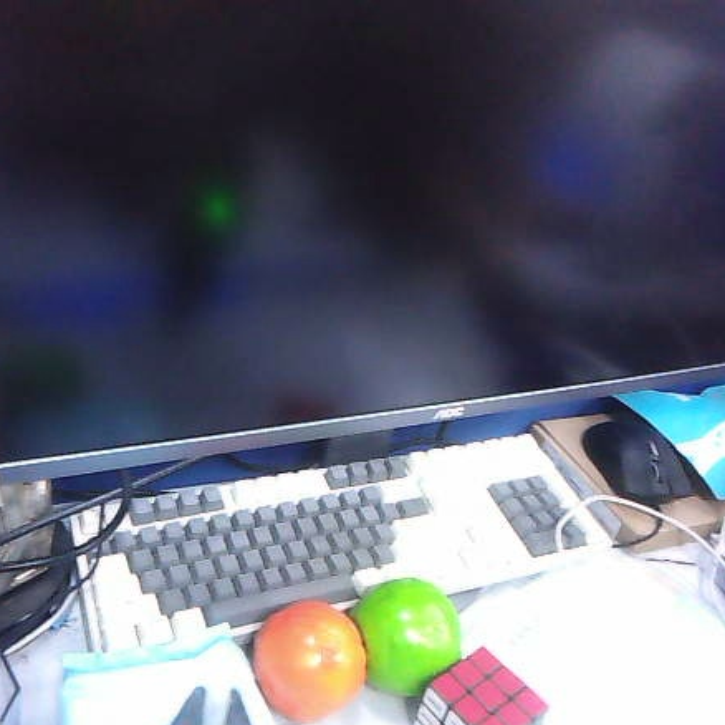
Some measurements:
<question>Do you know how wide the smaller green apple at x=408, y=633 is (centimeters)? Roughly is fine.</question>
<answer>7</answer>
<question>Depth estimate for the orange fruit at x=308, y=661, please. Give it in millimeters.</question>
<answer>480</answer>
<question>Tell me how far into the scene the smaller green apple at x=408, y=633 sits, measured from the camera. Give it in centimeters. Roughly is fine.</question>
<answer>50</answer>
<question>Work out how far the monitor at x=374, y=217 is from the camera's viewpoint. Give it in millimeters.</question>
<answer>414</answer>
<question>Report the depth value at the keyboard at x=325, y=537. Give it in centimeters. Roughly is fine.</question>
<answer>60</answer>
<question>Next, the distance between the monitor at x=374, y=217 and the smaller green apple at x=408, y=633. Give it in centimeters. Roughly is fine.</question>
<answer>27</answer>
